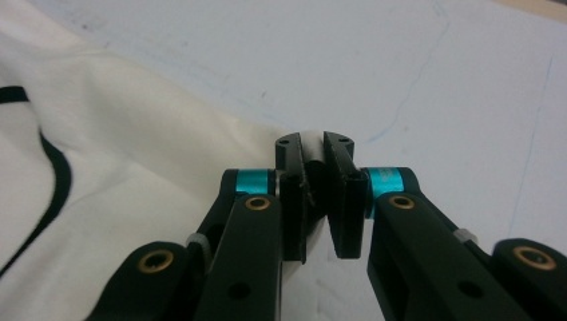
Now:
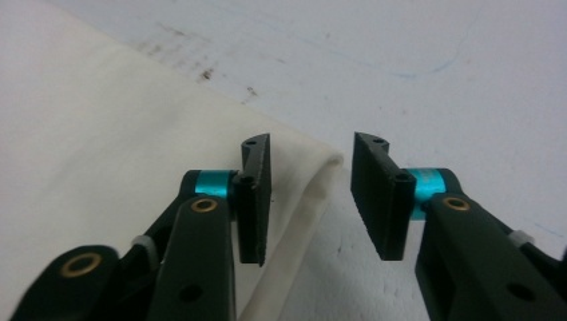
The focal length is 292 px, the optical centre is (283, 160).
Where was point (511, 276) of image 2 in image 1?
on the gripper
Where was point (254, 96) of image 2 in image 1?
[176, 171]
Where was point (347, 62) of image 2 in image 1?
[280, 128]
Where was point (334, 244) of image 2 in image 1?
out of view
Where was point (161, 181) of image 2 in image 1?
[60, 280]
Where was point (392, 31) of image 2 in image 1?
[332, 89]
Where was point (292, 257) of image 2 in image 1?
out of view
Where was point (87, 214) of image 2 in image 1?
out of view
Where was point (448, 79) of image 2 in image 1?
[383, 150]
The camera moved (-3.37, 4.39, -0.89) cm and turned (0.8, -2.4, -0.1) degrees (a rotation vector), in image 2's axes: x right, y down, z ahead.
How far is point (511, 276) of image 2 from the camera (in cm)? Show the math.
Same point in image 1: it moves with the camera, so can't triangulate
Estimated depth ≈ 5.0 cm
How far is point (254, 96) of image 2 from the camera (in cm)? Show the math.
Same point in image 1: (176, 171)
Lens distortion: small
Without the rotation = (176, 171) rotated by (-0.8, 2.4, 0.1) degrees = (190, 175)
Shift in y = 175 − 96 = 79 px
Pixels from centre = 175 − 160 = 15 px
Depth = (focal length × move down − pixels from centre × move ahead) ÷ shift = (292 × 4.39 − 15 × (-0.89)) ÷ 79 = (1281.88 − (-13.35)) ÷ 79 = 1295.23 ÷ 79 = 16.4 cm
